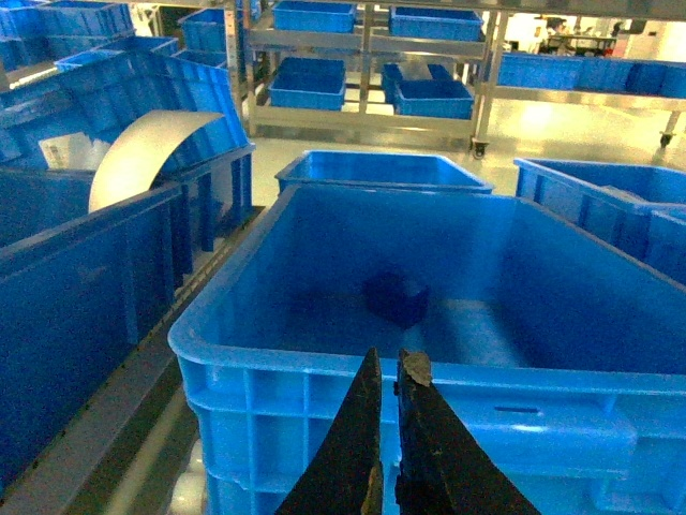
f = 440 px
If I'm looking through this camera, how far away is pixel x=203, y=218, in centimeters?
70.2

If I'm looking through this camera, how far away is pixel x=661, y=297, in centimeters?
31.8

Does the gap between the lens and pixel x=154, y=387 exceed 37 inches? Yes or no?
no

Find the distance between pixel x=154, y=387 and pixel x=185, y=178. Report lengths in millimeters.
312

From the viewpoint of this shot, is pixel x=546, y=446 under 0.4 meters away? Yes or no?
yes

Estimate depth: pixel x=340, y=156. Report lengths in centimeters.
99.6

